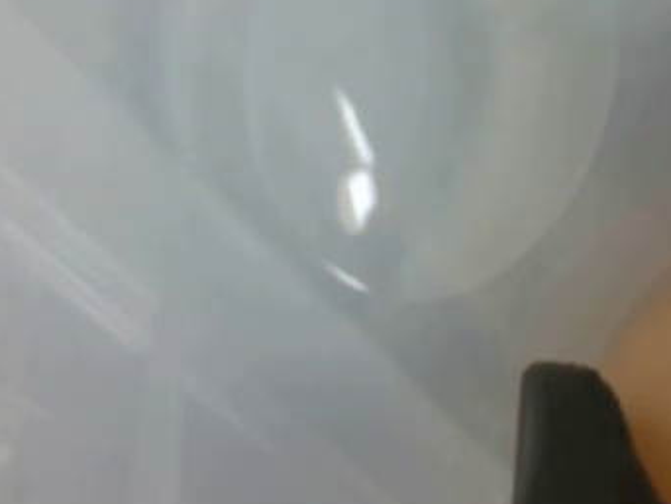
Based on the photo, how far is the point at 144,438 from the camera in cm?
16.2

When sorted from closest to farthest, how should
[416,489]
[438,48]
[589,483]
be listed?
[589,483], [438,48], [416,489]

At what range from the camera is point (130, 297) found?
0.497 feet

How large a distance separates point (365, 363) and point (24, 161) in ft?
0.16

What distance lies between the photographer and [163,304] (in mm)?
151

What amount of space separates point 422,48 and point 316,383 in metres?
0.05

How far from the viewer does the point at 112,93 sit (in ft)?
0.46

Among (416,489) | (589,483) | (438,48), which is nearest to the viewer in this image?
(589,483)

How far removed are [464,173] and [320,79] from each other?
2.0 cm

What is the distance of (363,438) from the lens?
0.525ft

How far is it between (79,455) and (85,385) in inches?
0.43

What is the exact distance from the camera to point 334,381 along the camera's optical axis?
0.15 m

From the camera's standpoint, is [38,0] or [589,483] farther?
[38,0]

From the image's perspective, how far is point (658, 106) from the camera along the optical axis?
0.14 m

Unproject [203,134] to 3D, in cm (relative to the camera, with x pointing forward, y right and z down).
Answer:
(14.0, -1.6, -1.4)

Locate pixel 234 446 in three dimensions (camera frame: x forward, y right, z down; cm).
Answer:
(16.2, -1.4, 2.6)

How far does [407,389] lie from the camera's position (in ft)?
0.50

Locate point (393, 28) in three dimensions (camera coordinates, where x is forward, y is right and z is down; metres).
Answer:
(0.130, 0.006, -0.025)

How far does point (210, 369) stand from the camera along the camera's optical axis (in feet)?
0.51

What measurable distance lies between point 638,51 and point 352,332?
0.160ft

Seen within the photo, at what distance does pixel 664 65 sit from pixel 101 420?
0.09 m

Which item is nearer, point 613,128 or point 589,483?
point 589,483
